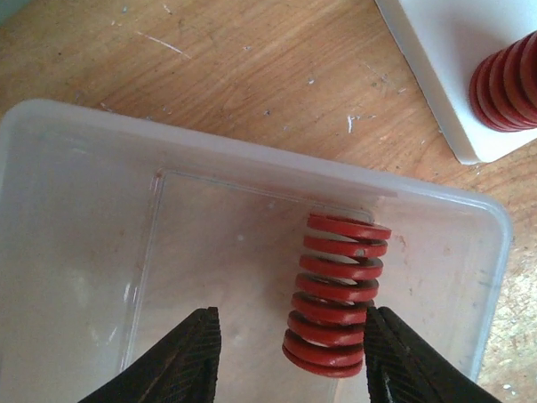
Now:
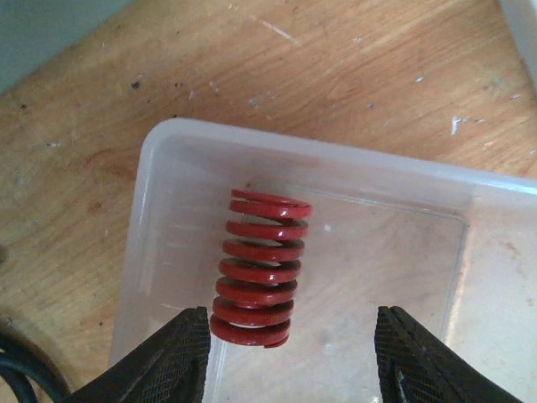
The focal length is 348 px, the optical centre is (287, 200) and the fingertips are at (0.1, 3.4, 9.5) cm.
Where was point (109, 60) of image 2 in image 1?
out of view
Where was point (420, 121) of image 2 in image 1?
[317, 122]
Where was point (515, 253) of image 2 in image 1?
[404, 245]
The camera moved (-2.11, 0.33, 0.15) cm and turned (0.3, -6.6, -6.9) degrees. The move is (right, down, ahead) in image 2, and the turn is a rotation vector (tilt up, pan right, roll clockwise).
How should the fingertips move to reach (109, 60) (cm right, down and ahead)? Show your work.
In image 1: out of view, so can't triangulate
Depth ≈ 15.0 cm
Right of the camera ≈ -7.8 cm
Down from the camera ≈ -6.2 cm
From the fingertips = (right, down, depth) − fingertips = (-7.8, -6.2, 15.0) − (0.1, 3.4, 9.5) = (-7.9, -9.6, 5.5) cm
If I closed now, would that point be between the fingertips? no
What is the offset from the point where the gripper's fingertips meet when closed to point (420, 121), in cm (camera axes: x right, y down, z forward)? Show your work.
In image 1: (317, 122)
Lens distortion: small
Corrected for the turn = (317, 122) rotated by (-0.3, 6.6, 6.9) degrees = (367, 129)
Parallax in x = 367 − 420 = -53 px
Pixels from centre = 367 − 287 = 80 px
Depth = (focal length × move right − pixels from centre × move ahead) / parallax = (348 × (-2.11) − 80 × 0.15) / (-53) = (-734.28 − 12) / (-53) = -746.28 / (-53) = 14.1 cm
Right of the camera = (x − centre x) × depth / focal length = (420 − 287) × 14.1 / 348 = 5.4 cm
Down from the camera = (y − centre y) × depth / focal length = (121 − 200) × 14.1 / 348 = -3.2 cm
From the fingertips = (right, down, depth) − fingertips = (5.4, -3.2, 14.1) − (0.1, 3.4, 9.5) = (5.3, -6.6, 4.6) cm
If I closed now, would that point be between the fingertips? no
